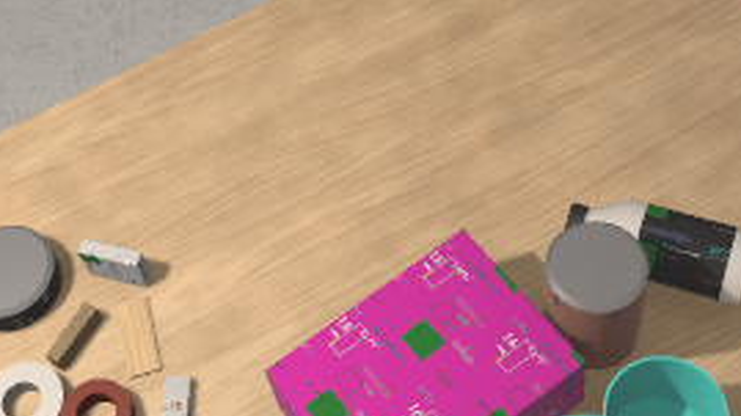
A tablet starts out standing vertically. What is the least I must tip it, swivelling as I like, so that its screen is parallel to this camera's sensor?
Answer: about 60°
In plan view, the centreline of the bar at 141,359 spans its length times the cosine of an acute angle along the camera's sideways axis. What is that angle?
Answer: about 75°
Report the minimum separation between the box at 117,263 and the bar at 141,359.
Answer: about 1cm
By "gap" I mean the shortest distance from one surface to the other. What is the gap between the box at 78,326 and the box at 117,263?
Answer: about 3cm
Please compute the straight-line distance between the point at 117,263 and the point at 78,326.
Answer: about 6cm
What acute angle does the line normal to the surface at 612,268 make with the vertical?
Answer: about 0°
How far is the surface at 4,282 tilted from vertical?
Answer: about 90°
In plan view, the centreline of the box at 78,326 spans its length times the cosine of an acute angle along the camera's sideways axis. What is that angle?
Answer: about 59°
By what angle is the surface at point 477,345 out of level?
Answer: about 0°
